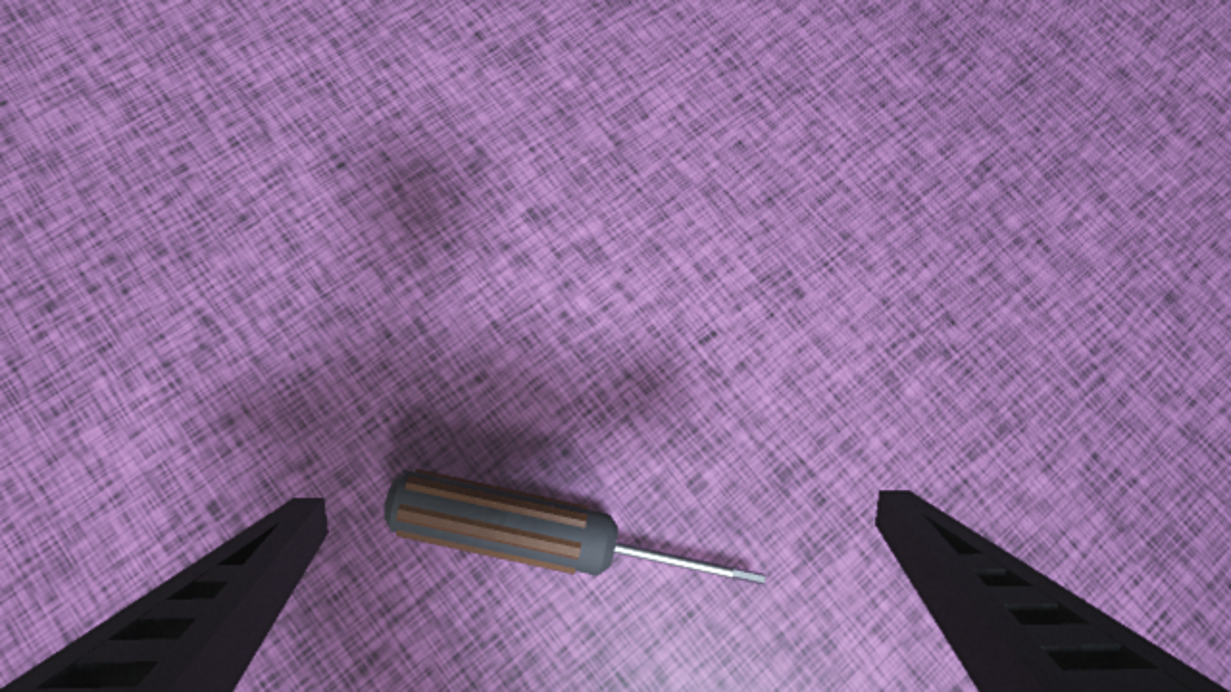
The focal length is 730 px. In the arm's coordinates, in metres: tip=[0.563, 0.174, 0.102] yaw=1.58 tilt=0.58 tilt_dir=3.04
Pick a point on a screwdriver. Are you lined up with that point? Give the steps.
Screwdriver: at (520, 527)
Spot straight below the gripper: (579, 530)
Offset right in the image ≈ -0.017 m
Offset up in the image ≈ 0.001 m
Image right, in the arm's axes = (cos(yaw), sin(yaw)) = (cos(1.58), sin(1.58)) = (-0.009, 1.000)
Image up, in the arm's axes = (-sin(yaw), cos(yaw)) = (-1.000, -0.009)
Move = offset right × image right + offset up × image up = -0.017 × (-0.009, 1.000) + 0.001 × (-1.000, -0.009) = (-0.001, -0.017) m
Goal = tip + move = (0.563, 0.174) + (-0.001, -0.017) = (0.562, 0.157) m
Distance to move = √((-0.001)² + (-0.017)²) = 0.017 m
Lined up (within 0.02 m)? 0.017 < 0.02, so yes
